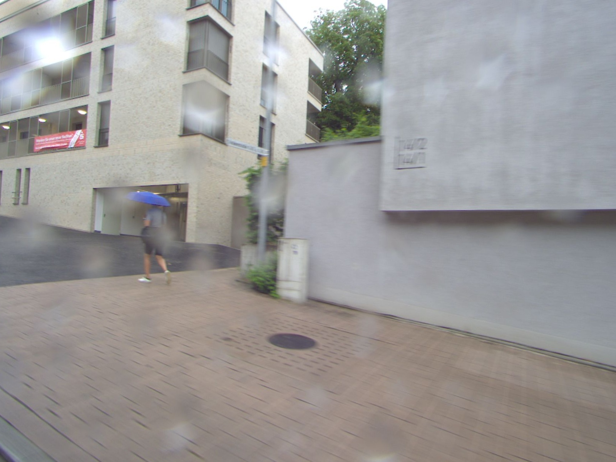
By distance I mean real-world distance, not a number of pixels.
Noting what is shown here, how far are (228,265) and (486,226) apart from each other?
26.8ft

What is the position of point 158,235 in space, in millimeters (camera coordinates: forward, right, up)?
(7454, -2954, -93)

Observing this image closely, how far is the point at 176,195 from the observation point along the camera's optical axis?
24162mm

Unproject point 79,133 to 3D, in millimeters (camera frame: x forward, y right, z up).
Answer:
(21214, -12846, 5266)

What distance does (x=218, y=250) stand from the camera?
15.1 m

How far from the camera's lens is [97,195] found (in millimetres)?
20441

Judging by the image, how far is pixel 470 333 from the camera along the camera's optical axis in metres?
6.27

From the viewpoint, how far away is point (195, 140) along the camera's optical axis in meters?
17.2

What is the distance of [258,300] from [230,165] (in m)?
12.8

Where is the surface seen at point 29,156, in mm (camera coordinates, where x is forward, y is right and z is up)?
(23274, -17242, 4444)

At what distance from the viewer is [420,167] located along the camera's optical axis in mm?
6664

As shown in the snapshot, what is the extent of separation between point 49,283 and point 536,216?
8.45 metres

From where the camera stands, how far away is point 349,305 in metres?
7.30

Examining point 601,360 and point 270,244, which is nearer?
point 601,360

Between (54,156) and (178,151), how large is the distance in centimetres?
999

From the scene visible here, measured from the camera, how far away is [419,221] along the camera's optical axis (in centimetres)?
687

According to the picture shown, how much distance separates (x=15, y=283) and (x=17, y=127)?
23037 millimetres

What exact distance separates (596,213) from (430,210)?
230 cm

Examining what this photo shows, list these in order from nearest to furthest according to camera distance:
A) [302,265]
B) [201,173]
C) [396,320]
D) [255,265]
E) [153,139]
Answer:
1. [396,320]
2. [302,265]
3. [255,265]
4. [201,173]
5. [153,139]

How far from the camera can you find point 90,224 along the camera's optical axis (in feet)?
66.3

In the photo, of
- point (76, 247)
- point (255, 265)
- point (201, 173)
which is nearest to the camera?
point (255, 265)

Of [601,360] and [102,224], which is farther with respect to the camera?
[102,224]

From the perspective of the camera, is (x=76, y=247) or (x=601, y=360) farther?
(x=76, y=247)
